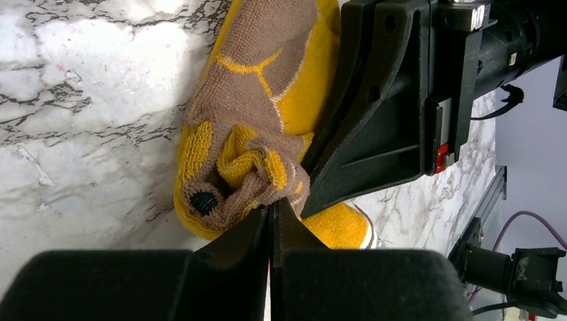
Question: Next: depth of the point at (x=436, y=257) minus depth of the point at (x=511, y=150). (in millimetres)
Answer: approx. -605mm

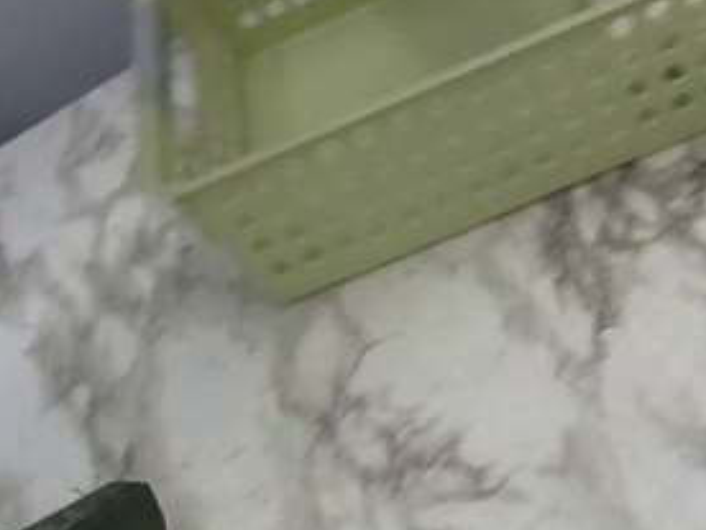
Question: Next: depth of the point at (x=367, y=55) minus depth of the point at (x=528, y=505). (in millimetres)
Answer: approx. 207mm

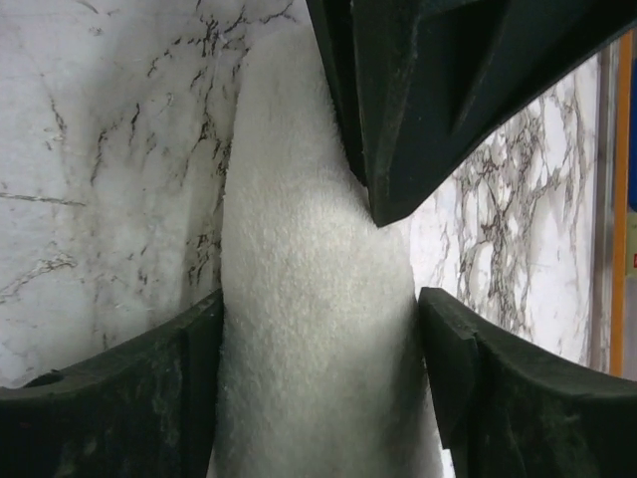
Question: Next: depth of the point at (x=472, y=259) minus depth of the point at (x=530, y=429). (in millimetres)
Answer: approx. 189mm

